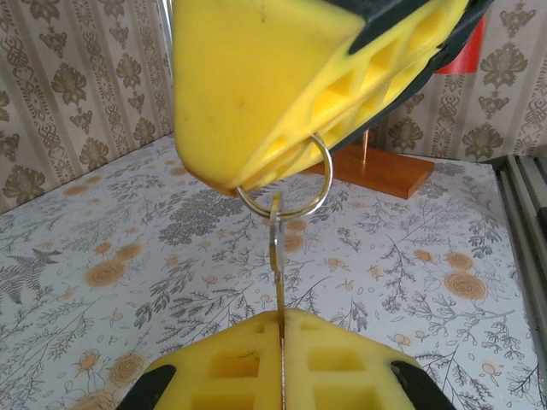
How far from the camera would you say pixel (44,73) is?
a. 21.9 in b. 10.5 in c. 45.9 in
a
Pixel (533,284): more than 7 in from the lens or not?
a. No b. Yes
b
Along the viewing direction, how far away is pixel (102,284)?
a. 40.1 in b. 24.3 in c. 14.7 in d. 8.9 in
c
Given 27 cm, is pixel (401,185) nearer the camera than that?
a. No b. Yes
a
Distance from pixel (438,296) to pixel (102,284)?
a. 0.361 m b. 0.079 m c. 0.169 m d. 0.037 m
a
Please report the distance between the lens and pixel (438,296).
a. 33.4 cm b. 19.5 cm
a
